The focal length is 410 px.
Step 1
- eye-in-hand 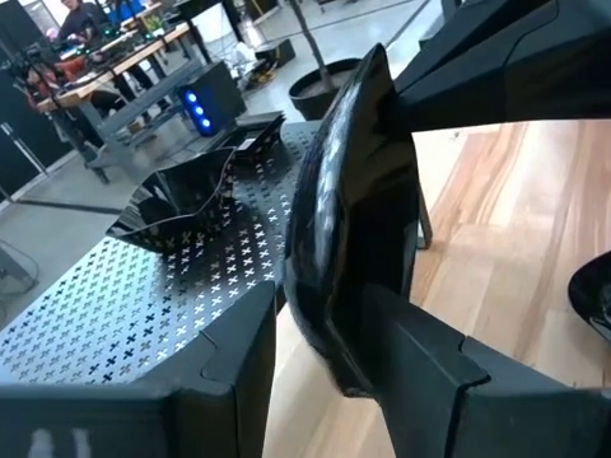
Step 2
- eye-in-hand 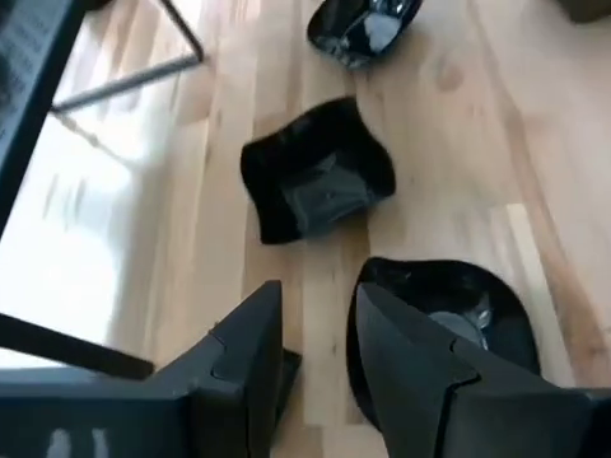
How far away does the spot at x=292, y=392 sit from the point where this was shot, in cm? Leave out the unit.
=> 23.7
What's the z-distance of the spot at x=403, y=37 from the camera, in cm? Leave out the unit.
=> 33.2
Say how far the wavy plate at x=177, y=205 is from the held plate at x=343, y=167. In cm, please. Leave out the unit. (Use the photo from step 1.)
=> 25.8
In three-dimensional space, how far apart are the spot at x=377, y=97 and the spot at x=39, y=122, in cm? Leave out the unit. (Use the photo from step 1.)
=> 515.6
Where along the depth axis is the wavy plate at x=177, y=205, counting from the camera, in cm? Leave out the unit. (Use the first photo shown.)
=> 33.5
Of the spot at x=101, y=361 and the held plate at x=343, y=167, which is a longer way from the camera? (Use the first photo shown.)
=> spot at x=101, y=361
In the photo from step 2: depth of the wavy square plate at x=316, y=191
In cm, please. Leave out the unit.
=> 29.3
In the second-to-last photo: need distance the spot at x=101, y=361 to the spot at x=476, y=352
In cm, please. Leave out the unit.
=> 24.6
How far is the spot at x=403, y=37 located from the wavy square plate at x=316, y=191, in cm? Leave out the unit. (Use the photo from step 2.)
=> 15.0
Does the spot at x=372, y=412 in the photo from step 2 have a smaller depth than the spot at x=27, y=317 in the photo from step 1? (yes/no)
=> yes
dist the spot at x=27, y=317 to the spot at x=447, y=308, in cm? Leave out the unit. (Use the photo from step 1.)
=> 34.6
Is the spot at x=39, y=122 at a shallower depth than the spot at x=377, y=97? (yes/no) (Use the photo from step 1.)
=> no
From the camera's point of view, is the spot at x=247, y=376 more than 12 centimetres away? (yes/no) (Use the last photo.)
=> no
